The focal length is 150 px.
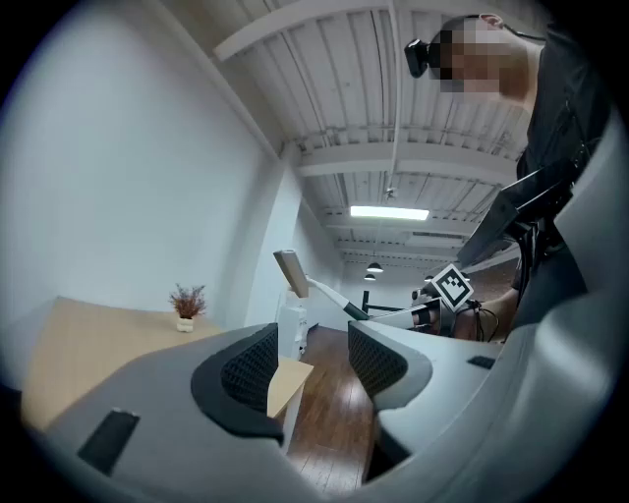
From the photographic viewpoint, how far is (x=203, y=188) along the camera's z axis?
0.923 m

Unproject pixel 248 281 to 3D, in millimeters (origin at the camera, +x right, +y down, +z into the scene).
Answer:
(-600, 277, 1250)

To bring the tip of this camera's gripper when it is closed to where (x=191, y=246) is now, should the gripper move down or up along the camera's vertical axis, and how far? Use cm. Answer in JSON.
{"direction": "up", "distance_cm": 8.7}

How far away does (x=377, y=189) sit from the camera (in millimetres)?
2394

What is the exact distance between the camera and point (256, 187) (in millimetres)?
1448

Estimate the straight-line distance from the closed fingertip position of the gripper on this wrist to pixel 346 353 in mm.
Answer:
3207

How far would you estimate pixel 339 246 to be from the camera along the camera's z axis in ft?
16.117

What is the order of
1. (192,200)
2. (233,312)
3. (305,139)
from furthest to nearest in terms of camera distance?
(305,139), (233,312), (192,200)

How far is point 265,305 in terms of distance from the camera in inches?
55.17

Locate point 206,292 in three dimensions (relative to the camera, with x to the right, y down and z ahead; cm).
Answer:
(-89.5, 34.5, 104.5)

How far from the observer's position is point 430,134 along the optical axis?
122.1 centimetres

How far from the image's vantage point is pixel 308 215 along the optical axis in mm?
2914

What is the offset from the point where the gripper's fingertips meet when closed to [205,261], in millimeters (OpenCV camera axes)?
(-878, 35, 915)

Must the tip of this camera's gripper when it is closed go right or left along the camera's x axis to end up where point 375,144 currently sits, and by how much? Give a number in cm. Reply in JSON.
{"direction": "right", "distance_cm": 73.7}

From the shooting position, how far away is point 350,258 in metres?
5.193

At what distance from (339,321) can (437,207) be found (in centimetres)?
436.1

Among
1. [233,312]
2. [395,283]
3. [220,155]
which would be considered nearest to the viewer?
[220,155]

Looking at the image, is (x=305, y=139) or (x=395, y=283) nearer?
(x=305, y=139)

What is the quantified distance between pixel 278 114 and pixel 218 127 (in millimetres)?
831

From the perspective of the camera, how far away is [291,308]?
1.743 m

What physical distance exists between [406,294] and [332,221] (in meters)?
3.536

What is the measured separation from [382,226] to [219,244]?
316.0 cm

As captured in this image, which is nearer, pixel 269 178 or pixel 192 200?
pixel 192 200

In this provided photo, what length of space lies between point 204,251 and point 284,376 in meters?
1.031

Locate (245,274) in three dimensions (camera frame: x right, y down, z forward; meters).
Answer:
(-0.641, 0.219, 1.277)

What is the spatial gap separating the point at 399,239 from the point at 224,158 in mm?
4582

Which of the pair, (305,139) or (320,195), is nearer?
(305,139)
